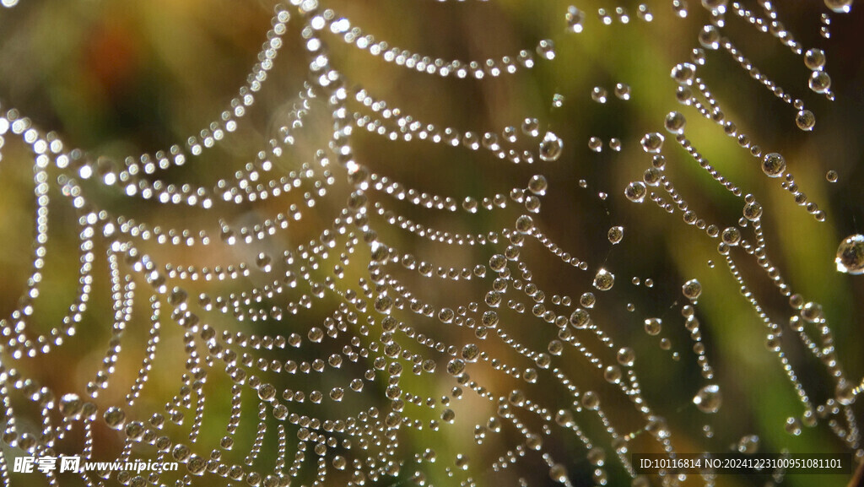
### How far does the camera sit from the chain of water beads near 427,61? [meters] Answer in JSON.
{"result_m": 0.083}

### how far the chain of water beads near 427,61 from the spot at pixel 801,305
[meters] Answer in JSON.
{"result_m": 0.046}

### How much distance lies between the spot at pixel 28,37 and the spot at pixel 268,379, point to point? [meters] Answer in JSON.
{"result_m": 0.037}

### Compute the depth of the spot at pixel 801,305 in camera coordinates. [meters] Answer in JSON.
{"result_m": 0.092}

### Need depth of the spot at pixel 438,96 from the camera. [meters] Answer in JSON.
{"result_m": 0.084}

